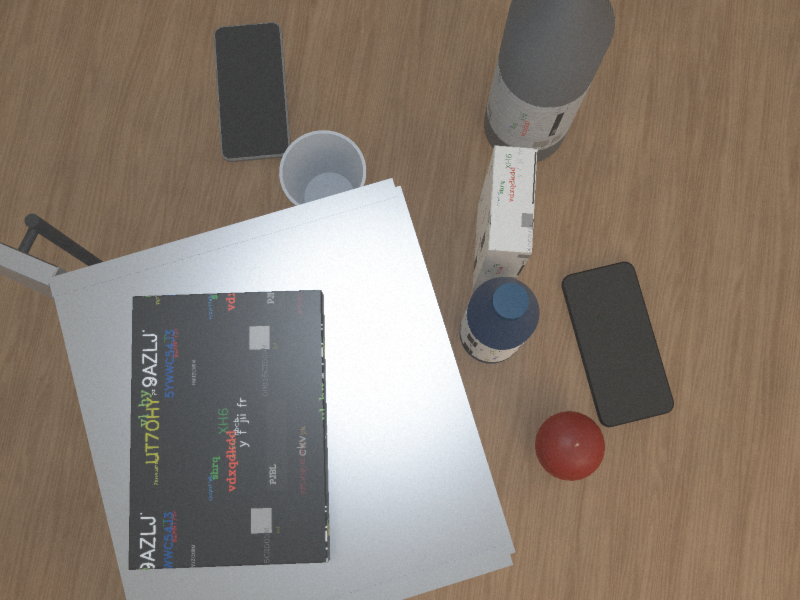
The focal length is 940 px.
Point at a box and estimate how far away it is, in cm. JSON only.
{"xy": [505, 214], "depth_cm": 79.3}
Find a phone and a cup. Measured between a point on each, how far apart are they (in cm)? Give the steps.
Phone: pixel (251, 92), depth ≈ 99.8 cm
Cup: pixel (321, 167), depth ≈ 97.3 cm
Gap across the image ≈ 11.3 cm
Depth gap = 99.8 - 97.3 = 2.5 cm
Distance = sqrt(gap across the image^2 + depth gap^2) = sqrt(11.3^2 + 2.5^2) = 11.6 cm
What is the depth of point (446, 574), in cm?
54.0
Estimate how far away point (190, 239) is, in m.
0.576
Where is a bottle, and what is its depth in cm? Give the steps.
Position in the image: (498, 319)
Opposite edges: (473, 295), (522, 344)
Size in pixels = sqrt((522 - 473)^2 + (344 - 295)^2) = 69 px
Physical size ≈ 6.1 cm
Distance = focal length * physical size / size in pixels = 940 * 6.1 / 69 = 83.1 cm
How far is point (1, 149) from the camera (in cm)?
99.6
